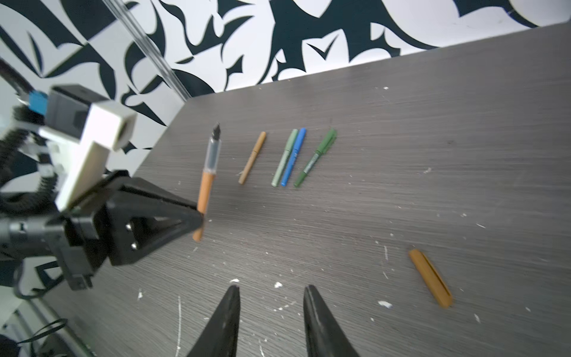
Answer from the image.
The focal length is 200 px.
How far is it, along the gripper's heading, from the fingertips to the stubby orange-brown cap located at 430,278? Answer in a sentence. The approach depth from the fingertips to the stubby orange-brown cap located at 430,278 is about 0.090 m.
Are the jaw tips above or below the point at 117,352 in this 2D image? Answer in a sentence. In the 2D image, the jaw tips are above the point at 117,352.
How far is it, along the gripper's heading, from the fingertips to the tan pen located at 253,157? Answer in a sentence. The approach depth from the fingertips to the tan pen located at 253,157 is about 0.368 m.
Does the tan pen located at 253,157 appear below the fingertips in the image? No.
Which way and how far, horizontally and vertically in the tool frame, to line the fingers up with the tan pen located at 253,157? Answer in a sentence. In the gripper's own frame, pointing the fingers straight at the tan pen located at 253,157 calls for a shift of 0.040 m to the left and 0.074 m down.
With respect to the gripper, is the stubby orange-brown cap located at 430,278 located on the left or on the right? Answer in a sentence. Measured against the claw, the stubby orange-brown cap located at 430,278 lies right.
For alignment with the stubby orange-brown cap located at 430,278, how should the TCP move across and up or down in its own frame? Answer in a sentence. Aligning the claw with the stubby orange-brown cap located at 430,278 in the end effector's frame takes 0.179 m to the right and 0.104 m down.
